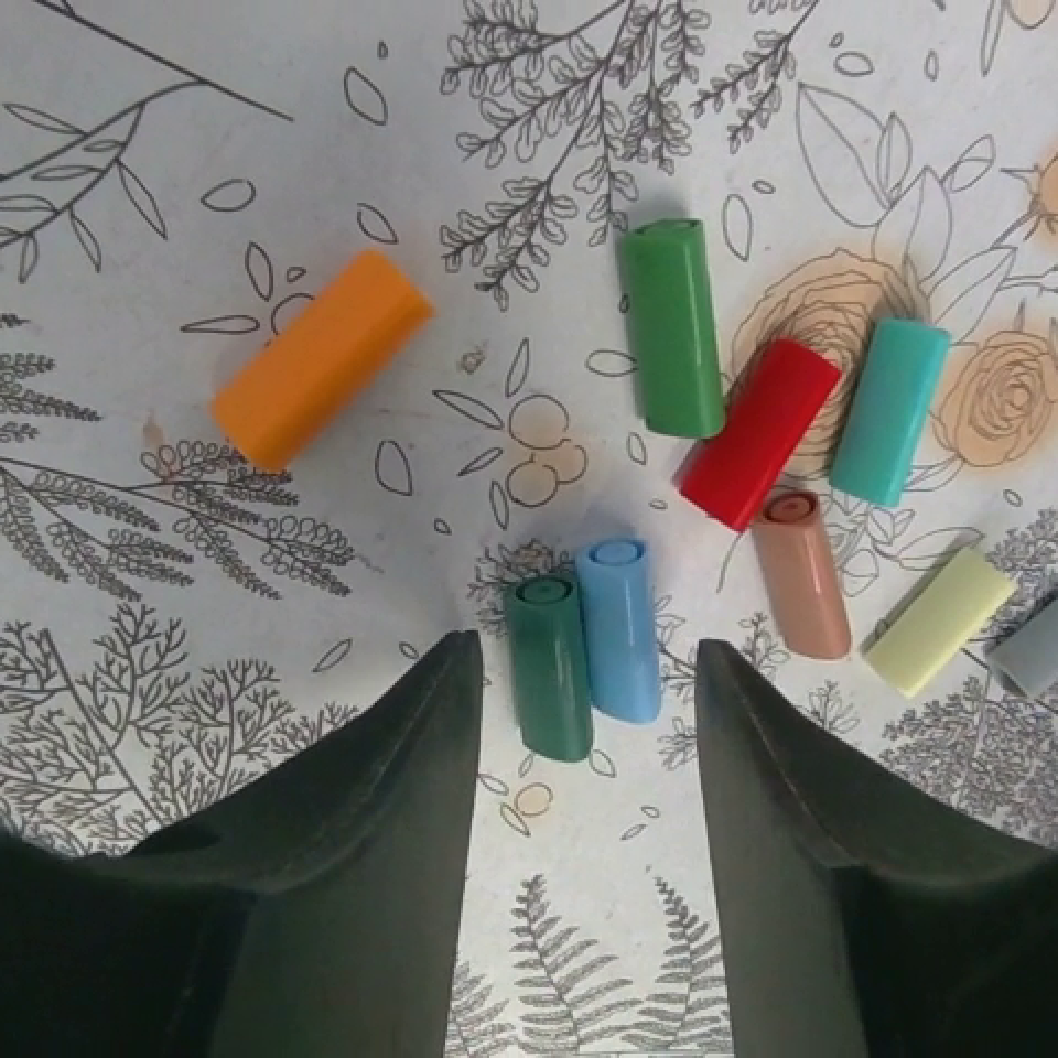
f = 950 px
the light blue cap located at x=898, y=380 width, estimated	1.2 centimeters
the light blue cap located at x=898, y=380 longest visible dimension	3.0 centimeters
